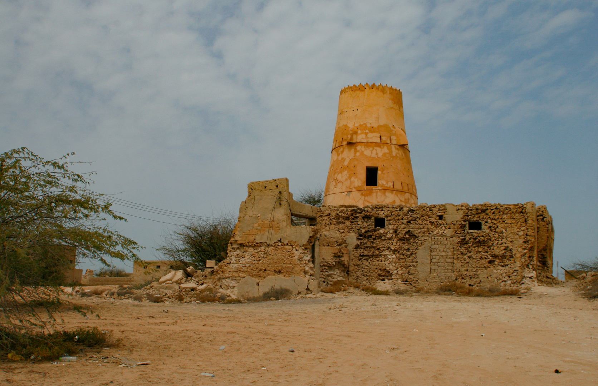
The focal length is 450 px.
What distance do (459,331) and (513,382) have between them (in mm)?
2363

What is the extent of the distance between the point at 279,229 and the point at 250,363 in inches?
272

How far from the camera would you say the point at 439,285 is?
12227 millimetres

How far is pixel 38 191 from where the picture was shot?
589cm

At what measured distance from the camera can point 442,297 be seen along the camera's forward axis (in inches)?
433

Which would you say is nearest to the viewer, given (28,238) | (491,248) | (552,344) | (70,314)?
(28,238)

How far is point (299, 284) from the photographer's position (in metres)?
12.1

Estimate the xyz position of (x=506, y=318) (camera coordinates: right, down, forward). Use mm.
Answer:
(3718, 2251, 8133)

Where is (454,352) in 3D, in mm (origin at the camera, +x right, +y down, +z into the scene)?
(2141, 2200, 6270)

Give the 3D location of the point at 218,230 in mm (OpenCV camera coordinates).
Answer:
(-3399, 1590, 19141)

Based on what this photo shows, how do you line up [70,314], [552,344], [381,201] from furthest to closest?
1. [381,201]
2. [70,314]
3. [552,344]

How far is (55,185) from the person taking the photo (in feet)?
19.7

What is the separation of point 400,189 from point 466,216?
3.71 metres

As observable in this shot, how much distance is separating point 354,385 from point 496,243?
8612 millimetres

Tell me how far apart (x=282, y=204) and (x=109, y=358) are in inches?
299

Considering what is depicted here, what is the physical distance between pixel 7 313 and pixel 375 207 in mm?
9936

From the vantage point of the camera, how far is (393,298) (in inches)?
427

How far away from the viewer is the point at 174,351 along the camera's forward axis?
20.7ft

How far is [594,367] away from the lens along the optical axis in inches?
214

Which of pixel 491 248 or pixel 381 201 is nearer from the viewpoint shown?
pixel 491 248

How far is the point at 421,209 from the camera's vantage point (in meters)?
13.0

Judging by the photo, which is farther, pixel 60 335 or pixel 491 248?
pixel 491 248

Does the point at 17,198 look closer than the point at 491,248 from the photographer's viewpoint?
Yes
